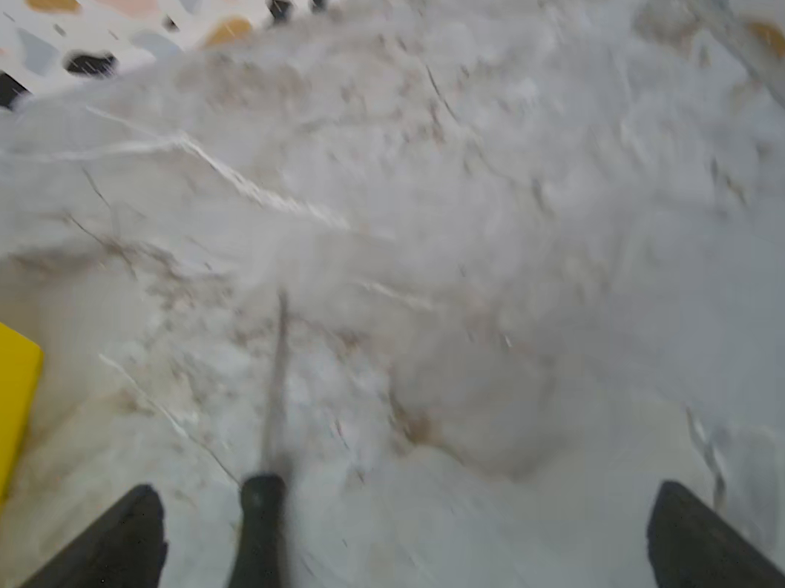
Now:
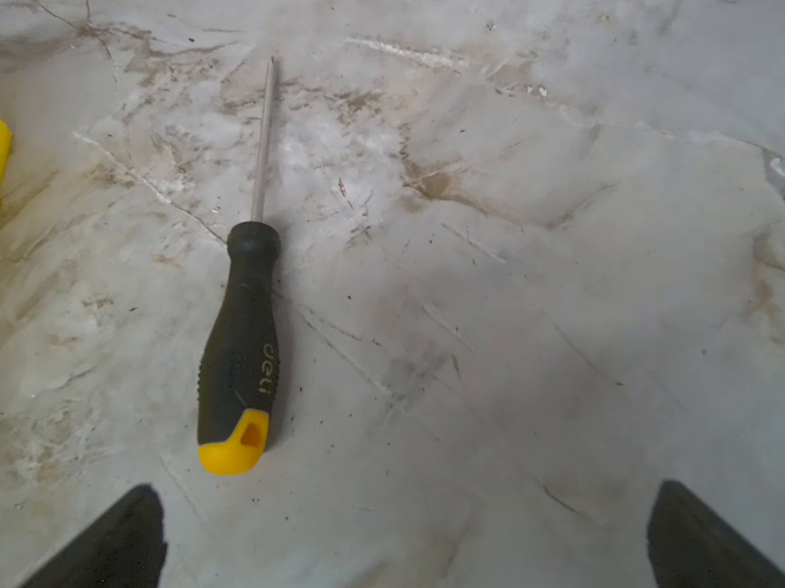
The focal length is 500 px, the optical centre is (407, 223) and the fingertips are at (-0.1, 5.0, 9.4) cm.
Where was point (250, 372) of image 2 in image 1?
out of view
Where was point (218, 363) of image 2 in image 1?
out of view
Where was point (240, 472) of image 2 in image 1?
out of view
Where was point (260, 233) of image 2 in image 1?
[270, 487]
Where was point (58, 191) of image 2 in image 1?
[84, 417]
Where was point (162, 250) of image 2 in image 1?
[178, 485]
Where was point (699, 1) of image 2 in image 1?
[632, 261]
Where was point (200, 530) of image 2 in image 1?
out of view
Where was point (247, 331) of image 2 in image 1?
out of view
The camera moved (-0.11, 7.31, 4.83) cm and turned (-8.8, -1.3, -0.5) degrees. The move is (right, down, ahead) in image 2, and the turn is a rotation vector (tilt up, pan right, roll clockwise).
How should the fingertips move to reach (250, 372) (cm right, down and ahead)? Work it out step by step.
In image 1: out of view, so can't triangulate
Depth ≈ 17.2 cm
Right of the camera ≈ -5.4 cm
Down from the camera ≈ 4.8 cm
Offset = (right, down, depth) - fingertips = (-5.4, 4.8, 17.2) - (-0.1, 5.0, 9.4) = (-5.3, -0.2, 7.8) cm
Between the fingers? no
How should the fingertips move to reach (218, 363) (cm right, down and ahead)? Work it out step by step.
In image 1: out of view, so can't triangulate
Depth ≈ 17.2 cm
Right of the camera ≈ -6.5 cm
Down from the camera ≈ 4.5 cm
Offset = (right, down, depth) - fingertips = (-6.5, 4.5, 17.2) - (-0.1, 5.0, 9.4) = (-6.4, -0.5, 7.8) cm
Between the fingers? no
